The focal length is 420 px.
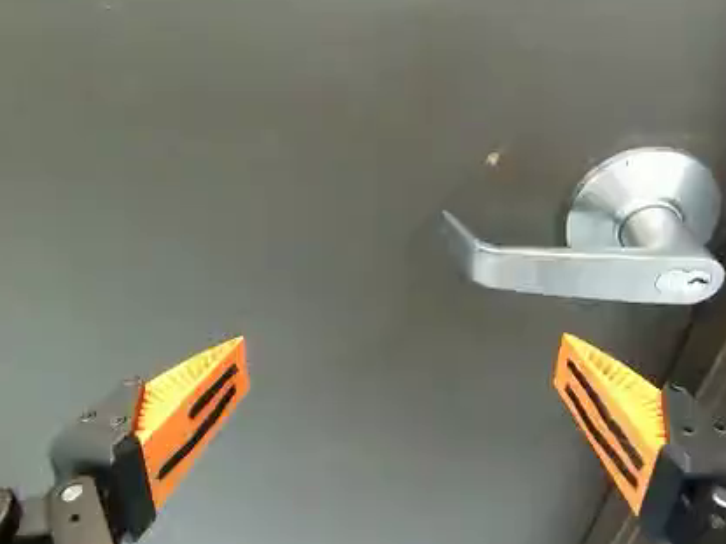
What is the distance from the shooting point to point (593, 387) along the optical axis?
0.486 feet

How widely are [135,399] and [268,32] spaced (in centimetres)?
19.9

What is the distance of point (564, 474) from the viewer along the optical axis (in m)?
0.382

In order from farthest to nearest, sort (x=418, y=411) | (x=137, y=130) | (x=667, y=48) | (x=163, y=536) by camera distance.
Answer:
(x=163, y=536), (x=418, y=411), (x=137, y=130), (x=667, y=48)

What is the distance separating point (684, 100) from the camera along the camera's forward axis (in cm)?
20.8

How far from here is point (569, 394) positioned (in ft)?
0.558

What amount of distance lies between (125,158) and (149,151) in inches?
0.76

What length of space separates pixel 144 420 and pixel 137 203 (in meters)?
0.214

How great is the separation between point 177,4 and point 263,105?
6.8cm

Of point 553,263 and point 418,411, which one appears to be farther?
point 418,411

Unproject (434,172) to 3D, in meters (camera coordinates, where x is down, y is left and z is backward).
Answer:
(-0.061, -0.044, -0.253)

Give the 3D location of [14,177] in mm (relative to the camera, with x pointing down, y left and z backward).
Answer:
(-68, 248, -308)

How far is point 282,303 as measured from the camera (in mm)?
328

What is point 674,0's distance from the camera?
18.7 centimetres

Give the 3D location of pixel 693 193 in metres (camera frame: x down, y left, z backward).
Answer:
(-0.045, -0.189, -0.223)

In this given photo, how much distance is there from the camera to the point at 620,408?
13.2 centimetres

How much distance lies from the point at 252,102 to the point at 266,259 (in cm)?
10.9

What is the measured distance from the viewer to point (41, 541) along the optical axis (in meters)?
0.108

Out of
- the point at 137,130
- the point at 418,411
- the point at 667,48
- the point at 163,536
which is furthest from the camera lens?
the point at 163,536

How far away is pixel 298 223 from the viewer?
0.288 metres

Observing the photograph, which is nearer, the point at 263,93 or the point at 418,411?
the point at 263,93

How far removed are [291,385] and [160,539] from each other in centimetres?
36.1

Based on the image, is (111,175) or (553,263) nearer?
(553,263)
